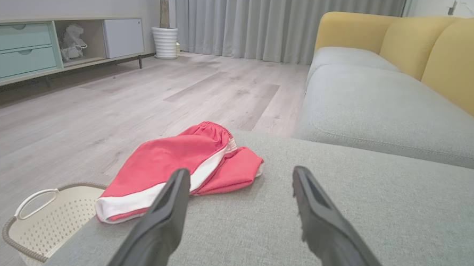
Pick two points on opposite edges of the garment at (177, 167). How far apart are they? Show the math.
Real size ≈ 21.0 cm
Edge pixels: (107, 187), (247, 148)
Apparent size = sqrt((247 - 107)^2 + (187 - 148)^2) = 145 px
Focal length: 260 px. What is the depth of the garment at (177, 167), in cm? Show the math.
Depth = focal length * real size / apparent size = 260 * 21.0 / 145 = 37.7 cm
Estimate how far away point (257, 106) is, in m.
1.887
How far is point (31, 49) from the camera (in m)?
1.638
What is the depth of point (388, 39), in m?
2.264
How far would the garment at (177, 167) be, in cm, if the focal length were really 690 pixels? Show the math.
Depth = focal length * real size / apparent size = 690 * 21.0 / 145 = 99.9 cm
